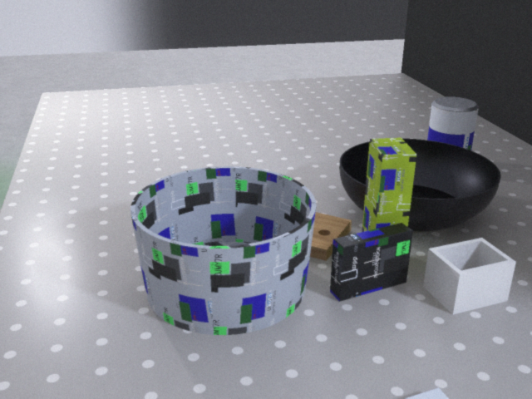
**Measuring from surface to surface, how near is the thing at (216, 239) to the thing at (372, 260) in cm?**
2.3

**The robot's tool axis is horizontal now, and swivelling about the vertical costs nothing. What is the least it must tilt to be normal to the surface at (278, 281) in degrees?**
4

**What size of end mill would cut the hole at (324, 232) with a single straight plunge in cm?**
1.6

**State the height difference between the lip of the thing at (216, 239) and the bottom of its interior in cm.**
10.1

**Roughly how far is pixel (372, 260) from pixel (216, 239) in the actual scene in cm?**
21.2

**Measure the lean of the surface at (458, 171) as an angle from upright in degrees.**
29

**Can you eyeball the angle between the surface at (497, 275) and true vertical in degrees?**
0

